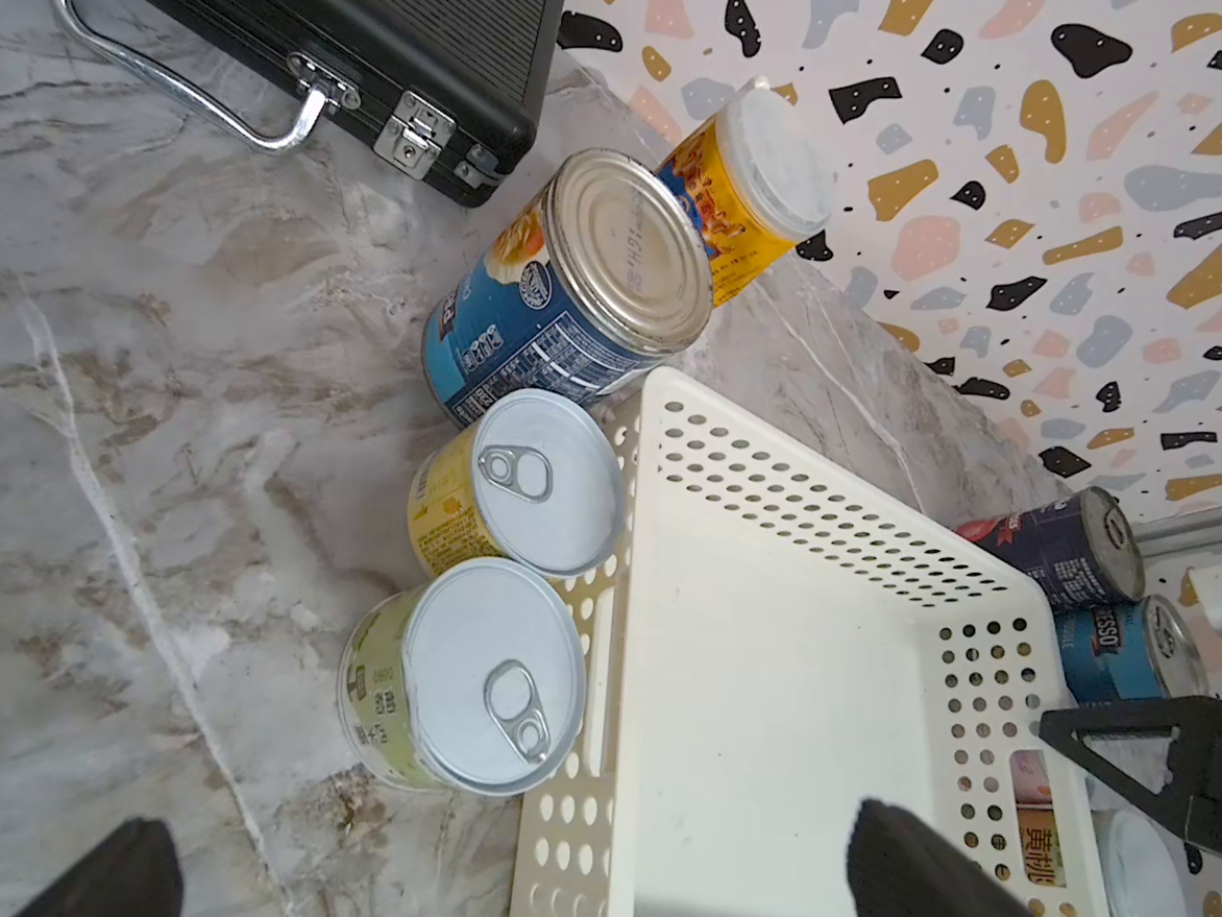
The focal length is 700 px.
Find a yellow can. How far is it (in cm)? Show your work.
Location: (747, 175)
Edge pixels: (697, 129), (788, 251)
Span in the image = √((788 - 697)² + (251 - 129)²) = 152 px
Physical span ≈ 6.3 cm
Distance from the camera = focal length × physical span / span in the image = 700 × 6.3 / 152 = 29.0 cm
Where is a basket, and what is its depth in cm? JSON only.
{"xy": [795, 623], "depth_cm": 43.1}
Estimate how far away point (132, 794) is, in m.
0.227
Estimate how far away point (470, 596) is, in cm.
24.7
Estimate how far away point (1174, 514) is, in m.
0.772
